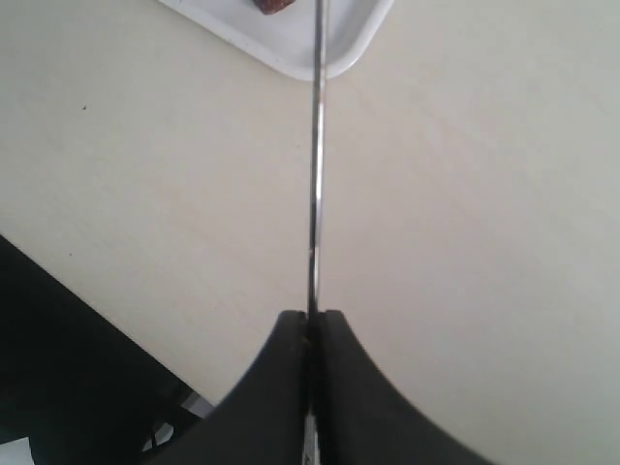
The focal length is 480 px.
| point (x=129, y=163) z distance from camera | 10.5 inches |
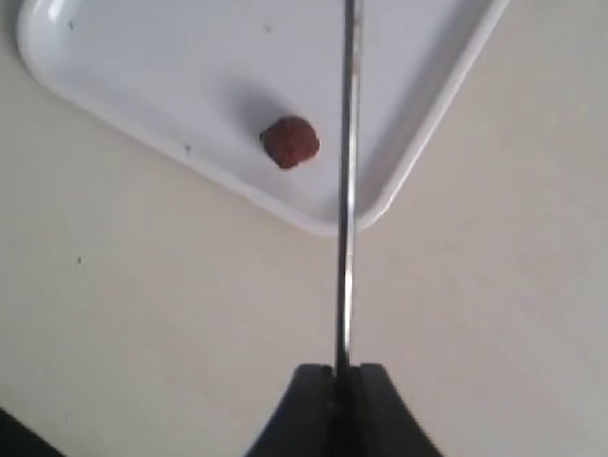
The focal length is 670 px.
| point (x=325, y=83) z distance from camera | 12.3 inches |
